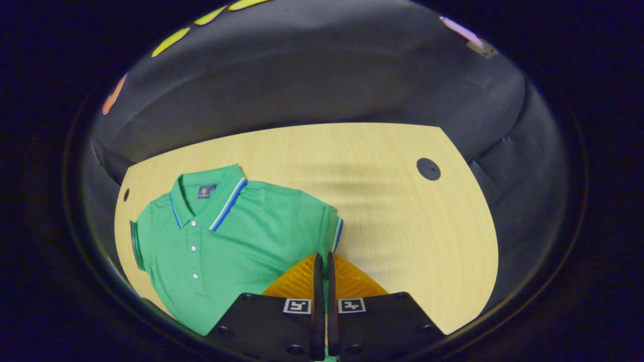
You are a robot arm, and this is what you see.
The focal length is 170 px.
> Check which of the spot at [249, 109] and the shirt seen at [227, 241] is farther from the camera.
the spot at [249, 109]
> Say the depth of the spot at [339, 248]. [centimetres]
19.2 cm
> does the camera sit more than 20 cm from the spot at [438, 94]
yes
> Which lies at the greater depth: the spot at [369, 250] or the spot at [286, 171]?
the spot at [286, 171]
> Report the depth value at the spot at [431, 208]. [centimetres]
21.7 cm
